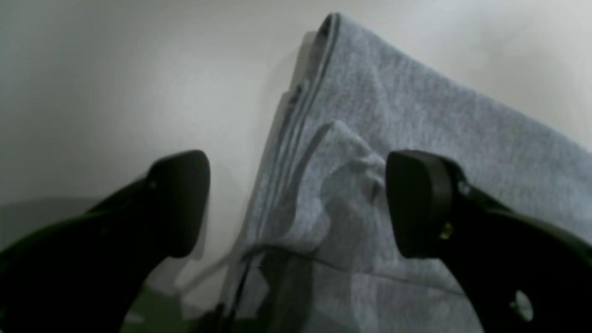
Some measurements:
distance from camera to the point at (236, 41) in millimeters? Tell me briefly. Depth: 124 millimeters.
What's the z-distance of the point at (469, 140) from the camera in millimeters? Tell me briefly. Roughly 155 millimeters.
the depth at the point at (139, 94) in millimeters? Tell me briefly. About 113 millimeters from the camera.
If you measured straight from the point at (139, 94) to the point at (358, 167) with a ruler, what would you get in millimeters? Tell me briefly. Roughly 104 millimeters in a straight line.
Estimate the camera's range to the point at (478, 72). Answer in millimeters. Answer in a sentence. It's roughly 164 millimeters from the lens.
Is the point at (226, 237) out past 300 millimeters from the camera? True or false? False.
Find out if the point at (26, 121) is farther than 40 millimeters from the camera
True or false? True.
